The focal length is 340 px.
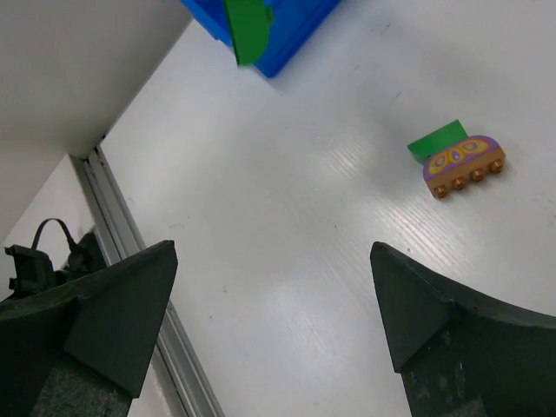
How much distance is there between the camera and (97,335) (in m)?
0.09

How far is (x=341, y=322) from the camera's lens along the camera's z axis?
34.0 cm

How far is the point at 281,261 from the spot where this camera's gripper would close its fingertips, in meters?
0.24

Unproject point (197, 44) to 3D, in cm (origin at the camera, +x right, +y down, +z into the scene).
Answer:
(-14.0, -25.7, 53.9)

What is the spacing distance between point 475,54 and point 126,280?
1.200 feet

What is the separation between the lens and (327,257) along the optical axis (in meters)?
0.36

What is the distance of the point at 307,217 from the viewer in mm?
383

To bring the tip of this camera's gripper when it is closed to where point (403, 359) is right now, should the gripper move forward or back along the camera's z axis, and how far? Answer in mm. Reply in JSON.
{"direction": "back", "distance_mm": 42}

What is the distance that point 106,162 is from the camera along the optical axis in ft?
1.98

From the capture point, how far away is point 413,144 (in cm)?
31.0

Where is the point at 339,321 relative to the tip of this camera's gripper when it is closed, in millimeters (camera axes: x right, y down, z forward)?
(60, 97, 193)

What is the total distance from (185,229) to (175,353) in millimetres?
162

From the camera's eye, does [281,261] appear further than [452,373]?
Yes

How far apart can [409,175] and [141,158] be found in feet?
1.39

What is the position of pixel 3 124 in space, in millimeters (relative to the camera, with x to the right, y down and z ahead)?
(-470, -135, 560)

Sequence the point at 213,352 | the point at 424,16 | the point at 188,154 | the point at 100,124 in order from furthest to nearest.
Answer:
the point at 100,124 → the point at 188,154 → the point at 213,352 → the point at 424,16

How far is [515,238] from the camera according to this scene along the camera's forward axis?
0.28 meters

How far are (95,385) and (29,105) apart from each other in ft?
2.10

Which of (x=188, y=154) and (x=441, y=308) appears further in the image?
(x=188, y=154)

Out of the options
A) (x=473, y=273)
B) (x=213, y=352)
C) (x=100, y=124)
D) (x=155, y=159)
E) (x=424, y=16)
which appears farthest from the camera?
(x=100, y=124)

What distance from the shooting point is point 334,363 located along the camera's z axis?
0.34 m

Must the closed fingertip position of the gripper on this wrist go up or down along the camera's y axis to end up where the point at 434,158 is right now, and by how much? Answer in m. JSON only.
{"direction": "up", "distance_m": 0.061}

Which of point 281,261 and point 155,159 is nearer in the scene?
point 281,261

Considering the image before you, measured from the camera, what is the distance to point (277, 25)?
1.290 feet

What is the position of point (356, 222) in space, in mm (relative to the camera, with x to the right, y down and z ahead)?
(74, 17, 354)

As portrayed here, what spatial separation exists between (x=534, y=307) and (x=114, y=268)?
305 millimetres

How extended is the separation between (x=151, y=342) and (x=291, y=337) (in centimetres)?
26.3
